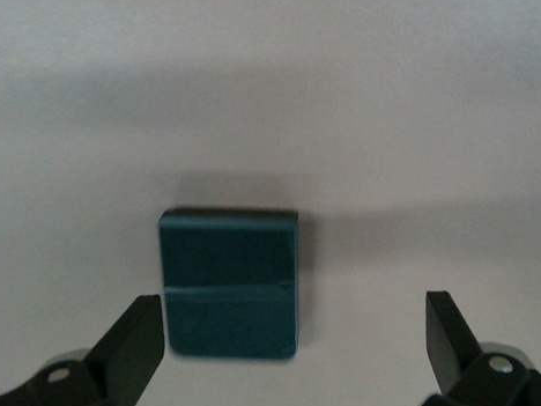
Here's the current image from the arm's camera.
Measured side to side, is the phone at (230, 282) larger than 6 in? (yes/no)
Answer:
No
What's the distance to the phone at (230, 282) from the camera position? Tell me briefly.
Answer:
Seen from the camera, the phone at (230, 282) lies at a depth of 0.227 m.
